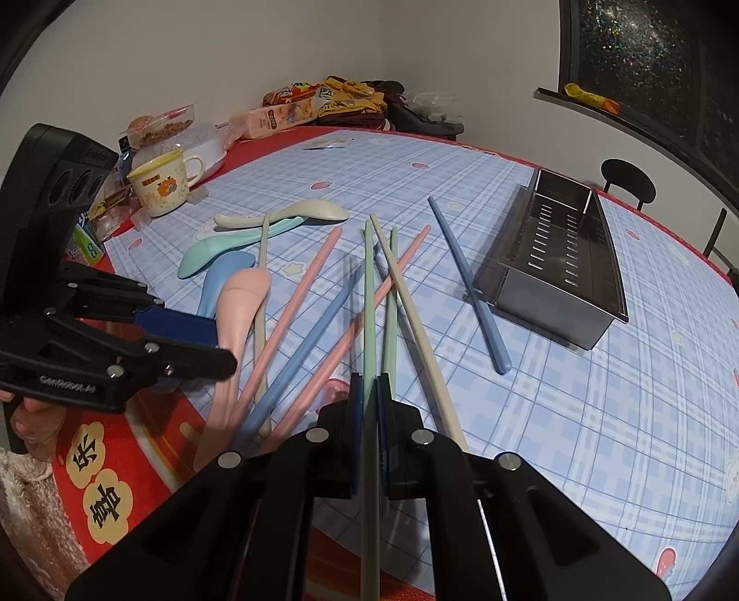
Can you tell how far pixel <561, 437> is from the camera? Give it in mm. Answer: 117 mm
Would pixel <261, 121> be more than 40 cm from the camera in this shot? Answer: yes
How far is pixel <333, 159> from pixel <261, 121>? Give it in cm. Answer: 42.6 cm
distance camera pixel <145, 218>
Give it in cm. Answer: 31.9 cm
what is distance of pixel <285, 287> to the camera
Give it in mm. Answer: 208 mm
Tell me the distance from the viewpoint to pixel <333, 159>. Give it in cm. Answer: 43.0 cm
